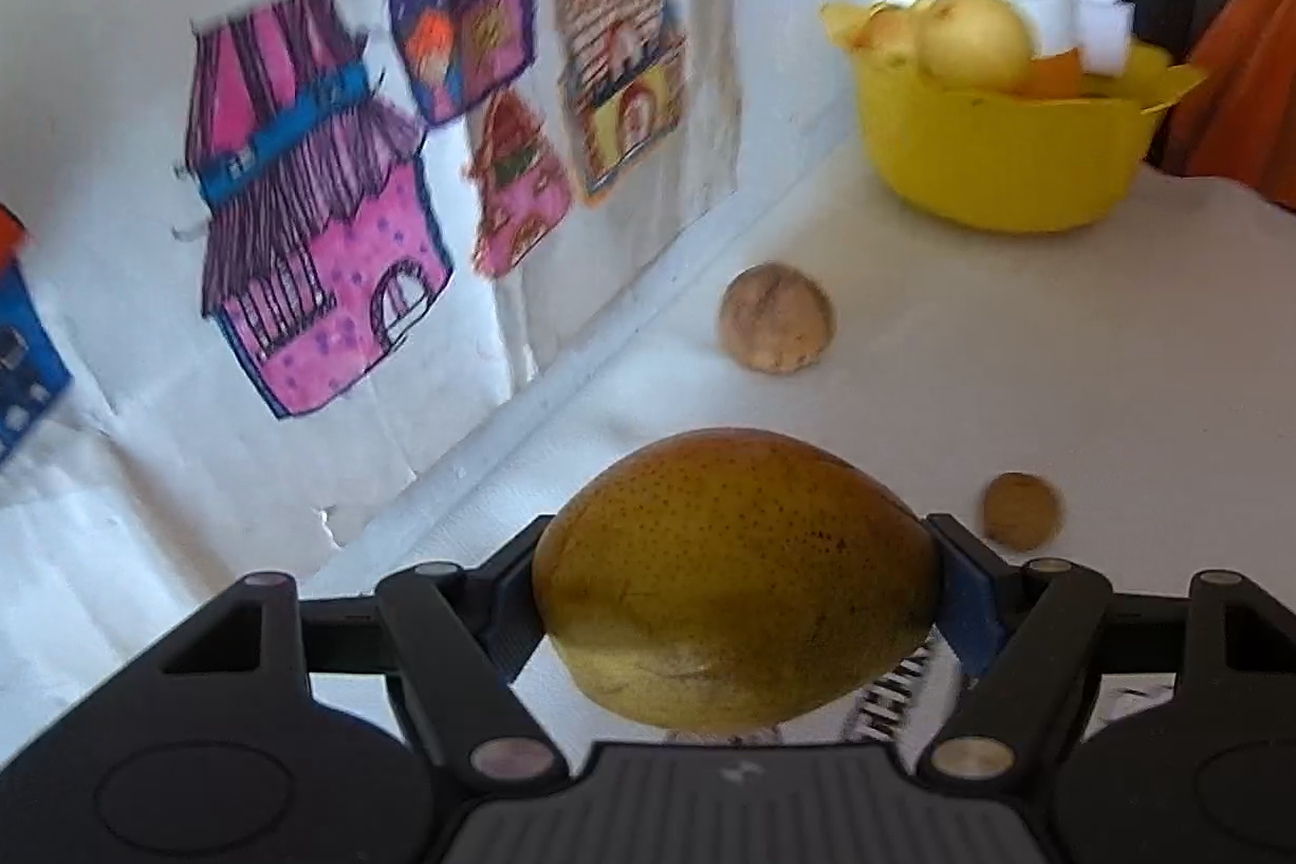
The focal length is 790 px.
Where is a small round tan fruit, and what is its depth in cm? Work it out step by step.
Position in the image: (778, 316)
Opposite edges: (719, 319), (833, 319)
Size in pixels = 833 - 719 = 114 px
Real size ~ 4.7 cm
Depth = focal length * real size / size in pixels = 790 * 4.7 / 114 = 32.6 cm
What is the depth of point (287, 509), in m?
0.190
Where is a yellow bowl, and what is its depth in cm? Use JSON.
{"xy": [978, 159], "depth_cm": 37.1}
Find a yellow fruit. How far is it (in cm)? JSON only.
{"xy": [973, 34], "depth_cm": 32.2}
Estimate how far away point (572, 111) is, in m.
0.263
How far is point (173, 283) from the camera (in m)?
0.153
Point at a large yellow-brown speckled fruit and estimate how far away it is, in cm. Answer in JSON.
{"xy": [732, 578], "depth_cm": 10.1}
